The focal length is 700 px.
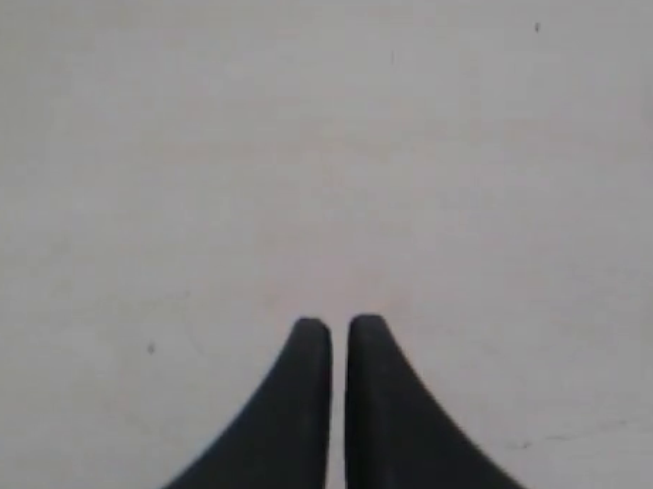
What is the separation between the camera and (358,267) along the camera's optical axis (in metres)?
0.350

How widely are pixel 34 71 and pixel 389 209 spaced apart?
23.8 cm

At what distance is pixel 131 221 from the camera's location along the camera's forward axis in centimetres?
38.0

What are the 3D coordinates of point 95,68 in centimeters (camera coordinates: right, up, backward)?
(-13.9, 10.6, -42.0)

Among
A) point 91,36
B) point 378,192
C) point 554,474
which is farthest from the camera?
point 91,36

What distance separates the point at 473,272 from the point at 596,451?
0.092m

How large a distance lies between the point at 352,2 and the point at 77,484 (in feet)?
0.964

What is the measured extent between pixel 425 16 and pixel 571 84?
0.092 metres

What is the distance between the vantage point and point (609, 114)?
0.356m

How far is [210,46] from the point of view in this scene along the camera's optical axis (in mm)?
412

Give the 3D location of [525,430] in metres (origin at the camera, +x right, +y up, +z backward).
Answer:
(0.087, -0.081, -0.314)

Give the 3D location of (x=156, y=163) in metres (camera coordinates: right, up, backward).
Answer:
(-0.094, 0.045, -0.390)

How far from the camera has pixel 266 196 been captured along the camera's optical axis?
372mm

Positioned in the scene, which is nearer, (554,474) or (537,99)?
(554,474)

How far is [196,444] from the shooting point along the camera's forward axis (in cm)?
33.7

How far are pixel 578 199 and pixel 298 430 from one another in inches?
11.56

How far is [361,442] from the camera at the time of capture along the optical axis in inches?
3.29

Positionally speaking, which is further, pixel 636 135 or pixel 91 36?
pixel 91 36

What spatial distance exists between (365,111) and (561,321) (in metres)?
0.149

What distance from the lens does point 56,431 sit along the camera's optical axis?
1.148 feet

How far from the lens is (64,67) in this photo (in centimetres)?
42.4

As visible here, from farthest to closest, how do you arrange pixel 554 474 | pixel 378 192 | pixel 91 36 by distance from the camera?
pixel 91 36 → pixel 378 192 → pixel 554 474

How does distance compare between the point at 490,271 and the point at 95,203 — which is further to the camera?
the point at 95,203
